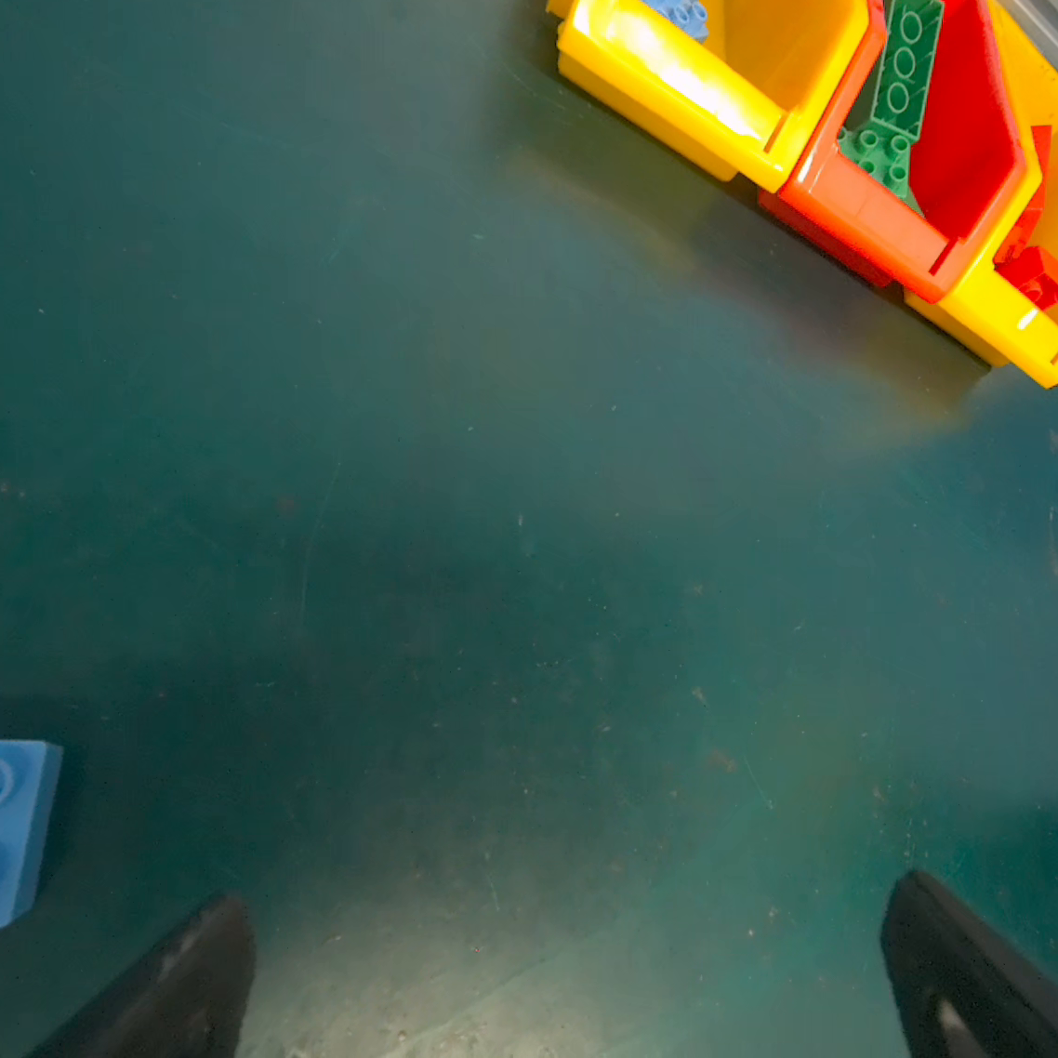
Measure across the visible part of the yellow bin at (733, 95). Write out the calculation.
Real size ≈ 12.8 cm
Opposite edges: (560, 66), (846, 66)
Size in the image = 846 - 560 = 286 px
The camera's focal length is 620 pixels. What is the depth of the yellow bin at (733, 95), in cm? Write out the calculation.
Depth = focal length · real size / size in the image = 620 · 12.8 / 286 = 27.7 cm
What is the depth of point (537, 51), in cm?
27.8
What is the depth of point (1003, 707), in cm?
32.8
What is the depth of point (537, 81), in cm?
27.3
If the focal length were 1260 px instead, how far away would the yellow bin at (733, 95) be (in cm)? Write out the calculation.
Depth = focal length · real size / size in the image = 1260 · 12.8 / 286 = 56.4 cm
